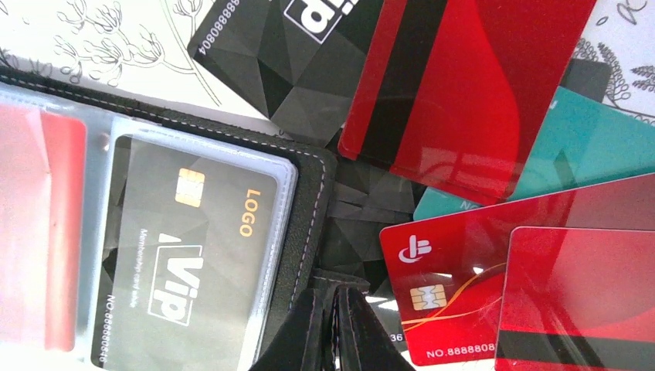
If the image were rotated by four quarter turns, would the red VIP card @ (467, 61) sit on the left or right? -> right
An instruction says 'move ___ from the teal card @ (594, 144) to reach the red VIP card @ (467, 61)' in the camera's view. Which word would make it wrong, left or right? -> right
If you covered the half of the photo that doesn't show the teal card @ (594, 144), which half would stay visible, left or right? -> right
